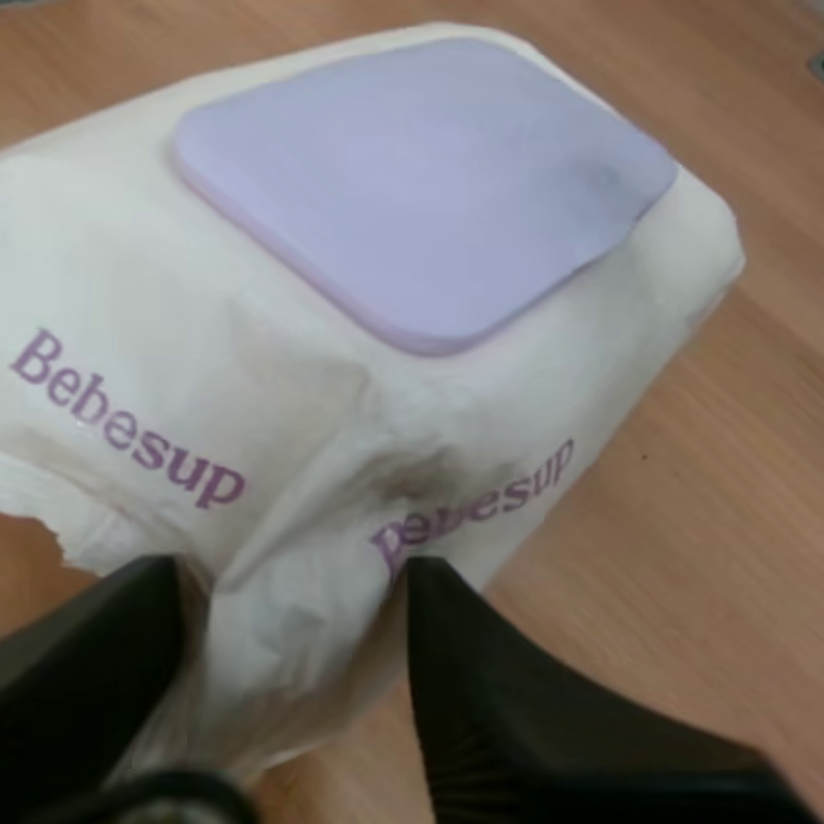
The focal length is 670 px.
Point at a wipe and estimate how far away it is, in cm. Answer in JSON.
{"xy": [52, 342], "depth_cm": 11.0}
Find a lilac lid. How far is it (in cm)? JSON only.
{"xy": [433, 181], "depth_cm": 12.7}
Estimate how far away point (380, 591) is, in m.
0.106
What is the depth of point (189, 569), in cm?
10.9
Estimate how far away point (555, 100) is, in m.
0.157
